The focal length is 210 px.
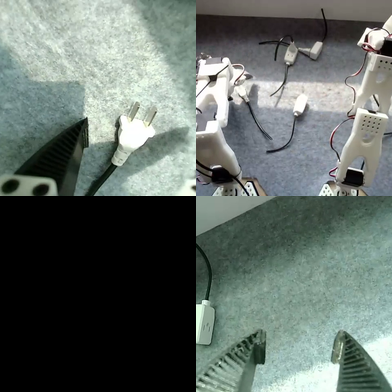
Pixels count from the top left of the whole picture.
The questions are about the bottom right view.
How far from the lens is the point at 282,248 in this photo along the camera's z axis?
0.305 m

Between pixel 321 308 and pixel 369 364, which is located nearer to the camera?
pixel 369 364

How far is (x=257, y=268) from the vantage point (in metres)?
0.303

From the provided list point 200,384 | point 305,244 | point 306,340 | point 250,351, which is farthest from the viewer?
point 305,244

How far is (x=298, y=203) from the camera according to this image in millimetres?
322

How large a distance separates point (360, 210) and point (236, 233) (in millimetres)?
181

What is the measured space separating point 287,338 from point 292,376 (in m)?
0.045

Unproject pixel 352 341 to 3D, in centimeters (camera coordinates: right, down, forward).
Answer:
(3.1, 2.5, 11.7)

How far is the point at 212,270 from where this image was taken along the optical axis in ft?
1.028

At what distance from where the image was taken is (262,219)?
12.73 inches

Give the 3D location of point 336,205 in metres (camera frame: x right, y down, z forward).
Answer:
(0.060, -0.125, 0.310)

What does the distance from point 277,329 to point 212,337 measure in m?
0.088

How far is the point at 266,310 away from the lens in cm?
28.3

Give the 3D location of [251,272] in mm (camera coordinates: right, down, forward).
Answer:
(-61, -30, 302)

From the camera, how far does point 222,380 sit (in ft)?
0.280

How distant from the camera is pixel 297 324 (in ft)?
0.894

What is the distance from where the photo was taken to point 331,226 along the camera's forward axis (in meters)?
0.303

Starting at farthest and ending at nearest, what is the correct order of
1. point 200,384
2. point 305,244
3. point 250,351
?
point 305,244 > point 250,351 > point 200,384

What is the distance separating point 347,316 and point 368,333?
30 mm

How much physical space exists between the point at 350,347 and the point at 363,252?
0.201 m

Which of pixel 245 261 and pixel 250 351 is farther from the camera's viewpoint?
pixel 245 261

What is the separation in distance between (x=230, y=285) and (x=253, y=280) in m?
0.035
